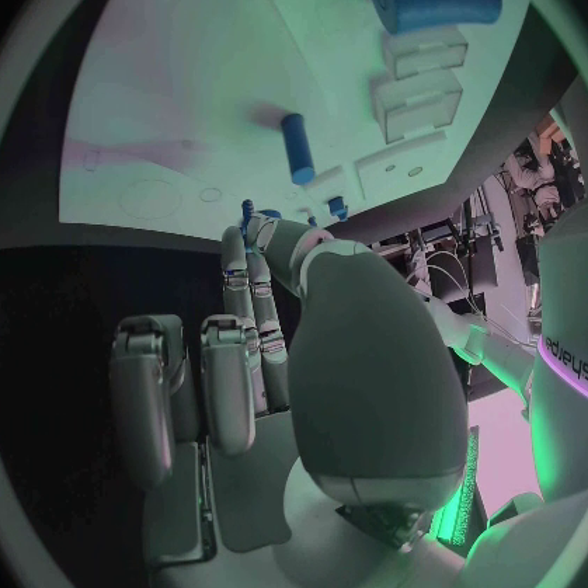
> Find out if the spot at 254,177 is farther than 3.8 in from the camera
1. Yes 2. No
1. Yes
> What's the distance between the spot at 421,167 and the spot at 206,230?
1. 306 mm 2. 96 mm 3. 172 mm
1. 306 mm
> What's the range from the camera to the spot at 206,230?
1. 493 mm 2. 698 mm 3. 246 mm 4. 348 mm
3. 246 mm
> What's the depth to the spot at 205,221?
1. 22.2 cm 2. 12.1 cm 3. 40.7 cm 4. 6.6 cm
1. 22.2 cm
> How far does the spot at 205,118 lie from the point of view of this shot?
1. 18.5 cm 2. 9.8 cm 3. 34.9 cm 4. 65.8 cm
2. 9.8 cm
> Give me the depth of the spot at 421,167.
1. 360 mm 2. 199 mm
2. 199 mm
